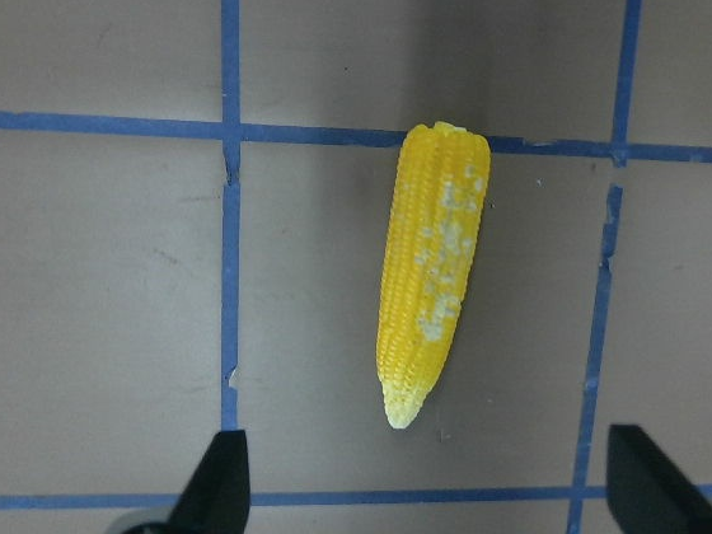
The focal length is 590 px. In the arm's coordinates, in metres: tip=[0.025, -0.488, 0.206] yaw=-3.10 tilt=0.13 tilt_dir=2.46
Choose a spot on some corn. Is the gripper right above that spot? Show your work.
Corn: at (443, 171)
Where the gripper would land: (363, 258)
Error right in the picture ≈ 0.041 m
Error up in the picture ≈ 0.057 m
Picture right, in the arm's axes = (cos(yaw), sin(yaw)) = (cos(-3.10), sin(-3.10)) = (-0.999, -0.042)
Picture up, in the arm's axes = (-sin(yaw), cos(yaw)) = (0.042, -0.999)
Move = error right × picture right + error up × picture up = 0.041 × (-0.999, -0.042) + 0.057 × (0.042, -0.999) = (-0.039, -0.059) m
Target = tip + move = (0.025, -0.488) + (-0.039, -0.059) = (-0.014, -0.547) m
Distance to move = √((-0.039)² + (-0.059)²) = 0.071 m
Lined up (within 0.02 m)? 0.071 ≥ 0.02, so no
